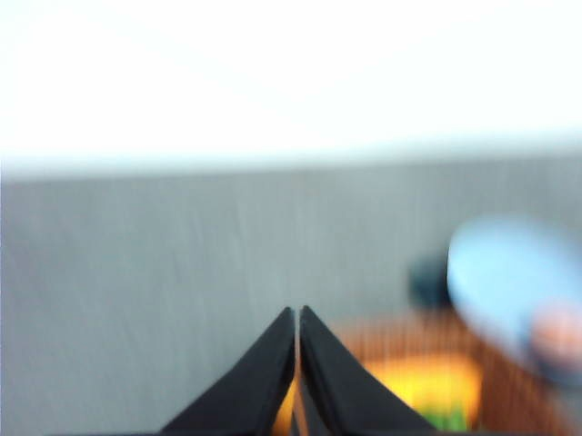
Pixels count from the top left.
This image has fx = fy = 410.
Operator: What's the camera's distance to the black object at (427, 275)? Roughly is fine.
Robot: 20 inches
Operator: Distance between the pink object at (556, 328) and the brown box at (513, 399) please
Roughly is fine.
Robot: 6 inches
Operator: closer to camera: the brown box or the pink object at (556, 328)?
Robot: The brown box
